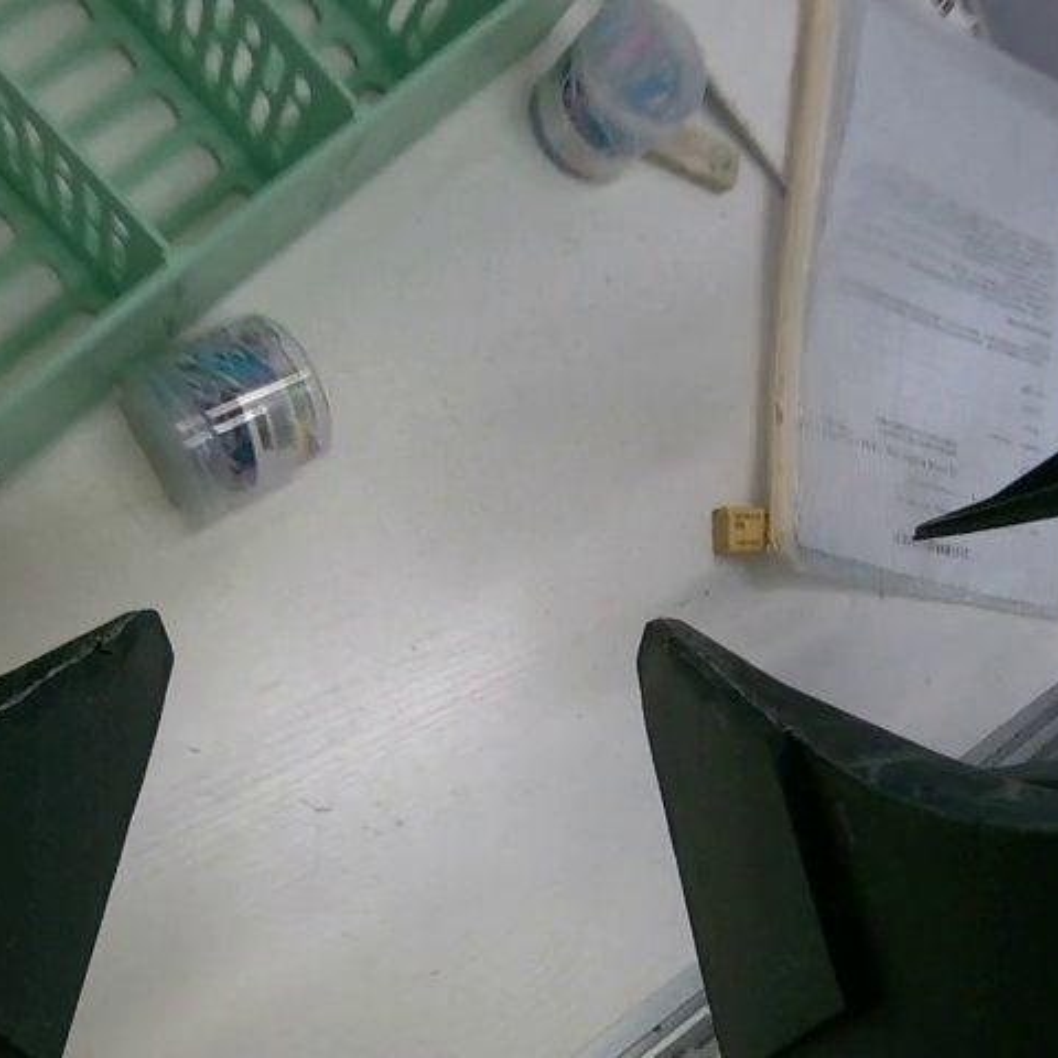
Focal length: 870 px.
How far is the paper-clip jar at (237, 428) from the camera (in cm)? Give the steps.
Physical size ≈ 6.1 cm
Edge pixels: (192, 337), (269, 493)
Size in pixels = √((269 − 192)² + (493 − 337)²) = 174 px
Distance = focal length × physical size ÷ size in pixels = 870 × 6.1 ÷ 174 = 30.5 cm
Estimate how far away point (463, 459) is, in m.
0.38
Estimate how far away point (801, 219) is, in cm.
44.5
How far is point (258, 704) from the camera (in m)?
0.34
